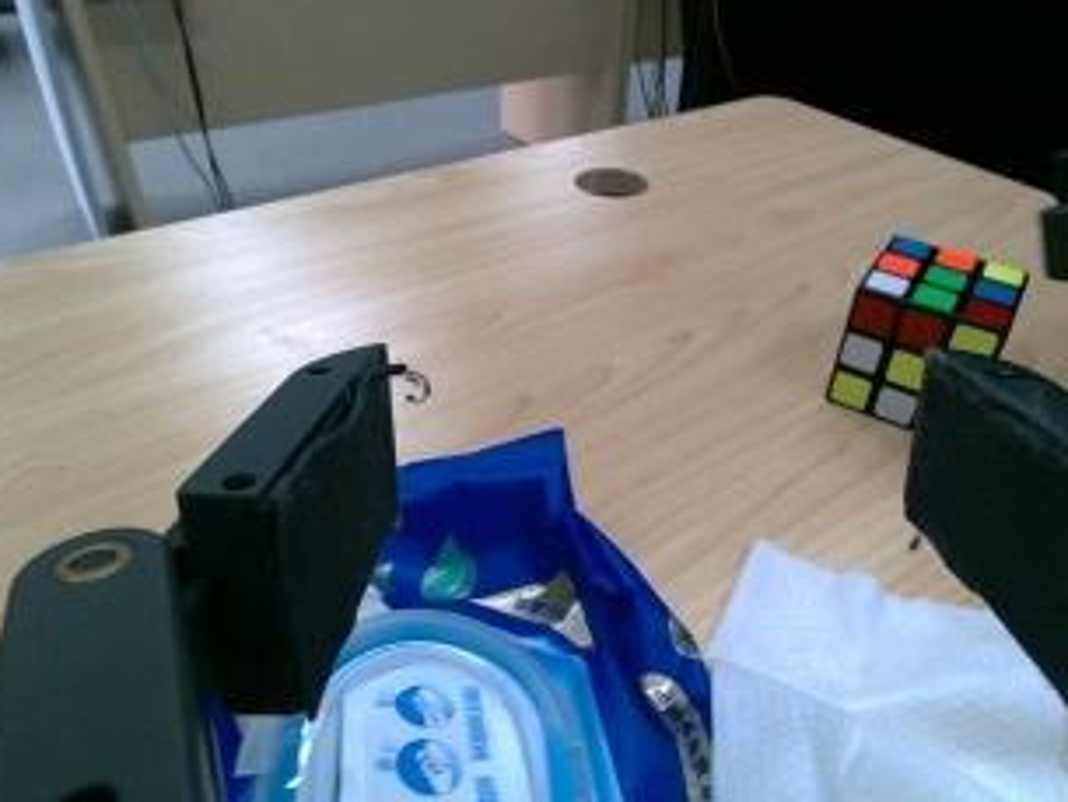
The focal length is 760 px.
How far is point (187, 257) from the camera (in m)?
0.403
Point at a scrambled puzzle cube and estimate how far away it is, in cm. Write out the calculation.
Location: (936, 295)
Endpoints: (897, 420), (954, 250)
Span in pixels = sqrt((954 - 897)^2 + (420 - 250)^2) = 179 px
Real span: about 7.4 cm
Distance from the camera = focal length * real span / span in pixels = 760 * 7.4 / 179 = 31.4 cm
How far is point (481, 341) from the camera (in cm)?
35.2
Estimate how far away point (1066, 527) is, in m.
0.073
